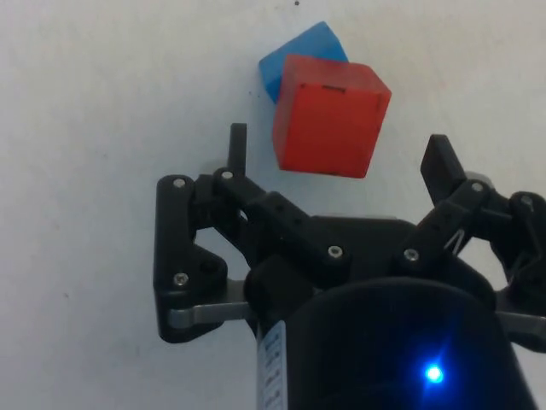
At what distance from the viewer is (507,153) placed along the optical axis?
39.7cm

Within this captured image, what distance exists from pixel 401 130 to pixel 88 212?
240 mm

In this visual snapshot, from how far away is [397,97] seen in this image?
1.195 feet

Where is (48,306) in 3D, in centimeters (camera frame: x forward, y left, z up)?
(43.6, 18.9, -7.7)

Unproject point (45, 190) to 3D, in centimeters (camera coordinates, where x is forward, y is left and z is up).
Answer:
(37.8, 16.6, 1.7)

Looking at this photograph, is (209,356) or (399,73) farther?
(209,356)

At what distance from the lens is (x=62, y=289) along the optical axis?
428 millimetres

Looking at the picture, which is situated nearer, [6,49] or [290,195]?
[6,49]

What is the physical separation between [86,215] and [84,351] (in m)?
0.146

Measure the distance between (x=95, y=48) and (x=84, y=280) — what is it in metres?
0.191

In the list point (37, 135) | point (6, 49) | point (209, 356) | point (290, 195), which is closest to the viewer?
point (6, 49)

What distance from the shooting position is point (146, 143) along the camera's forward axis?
1.199 ft

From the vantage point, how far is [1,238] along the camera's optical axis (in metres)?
0.397

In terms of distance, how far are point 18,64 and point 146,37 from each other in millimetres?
83

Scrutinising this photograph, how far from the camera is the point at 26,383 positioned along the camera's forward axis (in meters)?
0.483

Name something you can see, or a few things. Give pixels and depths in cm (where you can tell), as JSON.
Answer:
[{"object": "red cube", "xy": [331, 115]}, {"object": "blue cube", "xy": [309, 43], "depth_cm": 31.2}, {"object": "white cloth", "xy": [102, 102], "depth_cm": 34.7}]

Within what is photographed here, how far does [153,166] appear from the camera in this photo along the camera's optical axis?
1.231 ft

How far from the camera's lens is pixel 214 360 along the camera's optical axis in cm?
49.1
